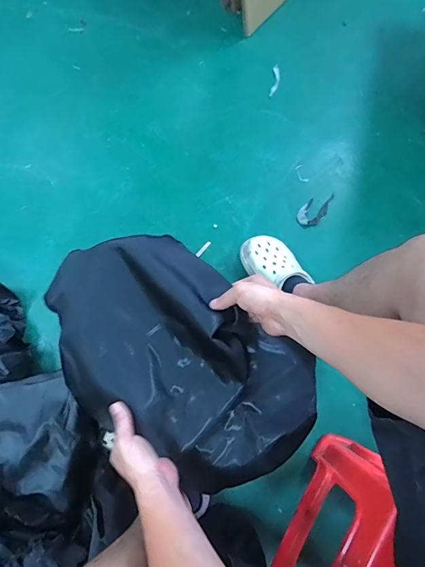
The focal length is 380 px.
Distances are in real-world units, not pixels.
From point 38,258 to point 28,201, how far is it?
0.519 feet

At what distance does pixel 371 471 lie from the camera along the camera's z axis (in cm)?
62.4

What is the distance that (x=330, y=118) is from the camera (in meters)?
1.014

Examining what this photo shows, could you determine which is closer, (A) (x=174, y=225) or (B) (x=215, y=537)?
(B) (x=215, y=537)

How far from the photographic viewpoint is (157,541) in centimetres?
40.9

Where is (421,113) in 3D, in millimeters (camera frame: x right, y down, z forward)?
(555, -450, 1013)

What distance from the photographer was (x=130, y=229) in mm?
922

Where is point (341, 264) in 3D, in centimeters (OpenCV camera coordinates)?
(30.8, -4.4, 90.7)

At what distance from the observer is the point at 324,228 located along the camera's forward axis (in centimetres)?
93.8

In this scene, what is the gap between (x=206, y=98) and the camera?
104.4 centimetres

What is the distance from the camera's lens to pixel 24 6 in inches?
42.70

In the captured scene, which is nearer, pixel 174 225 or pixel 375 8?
pixel 174 225

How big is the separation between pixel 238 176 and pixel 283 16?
0.511 meters

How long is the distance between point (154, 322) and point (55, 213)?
1.618 ft

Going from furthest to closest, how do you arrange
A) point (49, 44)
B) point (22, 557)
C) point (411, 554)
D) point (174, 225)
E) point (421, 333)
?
point (49, 44)
point (174, 225)
point (22, 557)
point (411, 554)
point (421, 333)

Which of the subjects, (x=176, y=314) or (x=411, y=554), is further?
(x=176, y=314)

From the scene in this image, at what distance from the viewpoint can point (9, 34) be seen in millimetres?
1066

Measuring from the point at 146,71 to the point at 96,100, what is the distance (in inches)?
6.23

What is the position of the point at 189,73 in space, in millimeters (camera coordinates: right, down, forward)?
(-63, -580, 1055)

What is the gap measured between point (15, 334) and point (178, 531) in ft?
2.028

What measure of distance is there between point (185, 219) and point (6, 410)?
0.548m

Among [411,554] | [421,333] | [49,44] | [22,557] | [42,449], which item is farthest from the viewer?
[49,44]

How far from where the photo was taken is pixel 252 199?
94.9 centimetres
